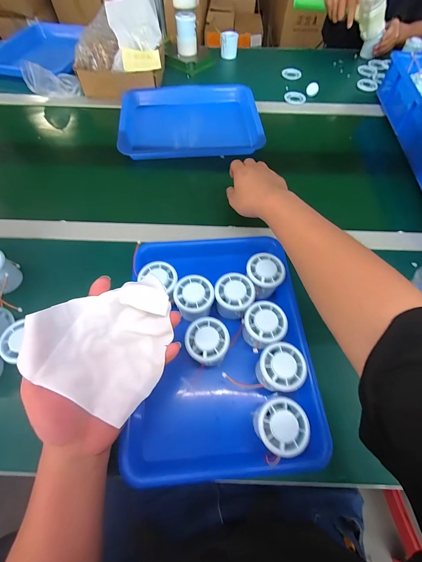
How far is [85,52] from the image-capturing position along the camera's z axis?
0.646 m

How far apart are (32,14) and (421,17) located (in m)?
2.289

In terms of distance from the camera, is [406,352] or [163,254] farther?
[163,254]

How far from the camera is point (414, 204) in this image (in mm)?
550

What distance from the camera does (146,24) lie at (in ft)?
2.115

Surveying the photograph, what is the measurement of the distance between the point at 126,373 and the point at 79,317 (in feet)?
0.252

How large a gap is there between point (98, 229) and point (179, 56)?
65.6 cm

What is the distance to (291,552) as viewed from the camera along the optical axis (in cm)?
29.5

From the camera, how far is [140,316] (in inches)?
10.64

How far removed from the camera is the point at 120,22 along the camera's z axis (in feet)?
2.124

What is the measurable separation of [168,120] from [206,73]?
26.8 cm

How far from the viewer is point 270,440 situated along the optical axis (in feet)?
0.924

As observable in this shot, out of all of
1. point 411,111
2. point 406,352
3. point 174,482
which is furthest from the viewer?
point 411,111

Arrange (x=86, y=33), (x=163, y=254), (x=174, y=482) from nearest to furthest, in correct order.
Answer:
(x=174, y=482) → (x=163, y=254) → (x=86, y=33)

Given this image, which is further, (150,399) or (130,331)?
(150,399)

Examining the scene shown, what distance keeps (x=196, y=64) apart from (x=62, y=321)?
0.860 metres

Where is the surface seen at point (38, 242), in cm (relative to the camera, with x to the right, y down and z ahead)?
(-29.9, -6.7, 43.6)

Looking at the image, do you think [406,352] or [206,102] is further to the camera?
[206,102]

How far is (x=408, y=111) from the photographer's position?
57.3 centimetres

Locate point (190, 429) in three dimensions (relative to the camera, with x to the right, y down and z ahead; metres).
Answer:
(-0.028, 0.202, 0.344)

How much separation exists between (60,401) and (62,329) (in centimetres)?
6.8

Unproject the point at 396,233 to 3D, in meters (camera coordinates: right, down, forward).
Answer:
(0.360, -0.092, 0.491)

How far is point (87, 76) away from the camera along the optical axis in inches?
25.82
